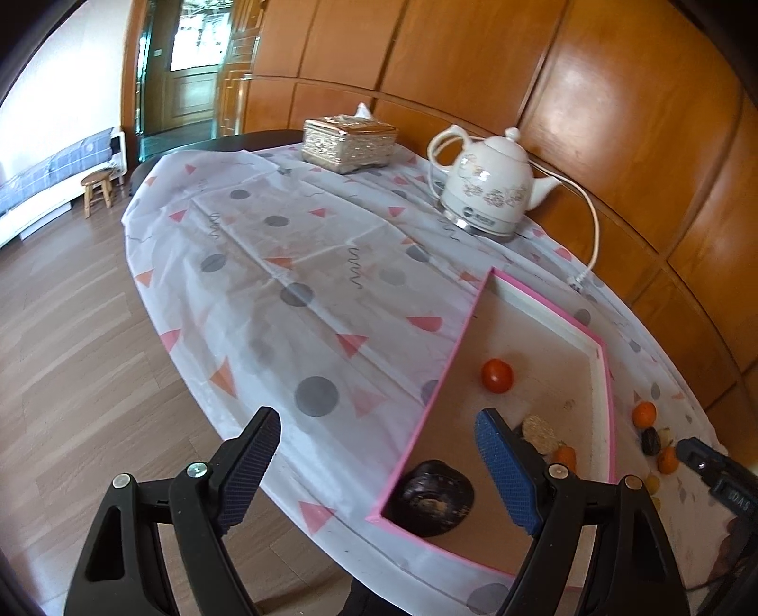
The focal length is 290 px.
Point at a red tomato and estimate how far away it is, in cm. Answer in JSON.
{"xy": [496, 373], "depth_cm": 22.4}
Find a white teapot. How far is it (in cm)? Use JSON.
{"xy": [491, 186], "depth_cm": 39.1}
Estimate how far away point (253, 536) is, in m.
0.495
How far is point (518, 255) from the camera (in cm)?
40.8
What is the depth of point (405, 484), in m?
0.147
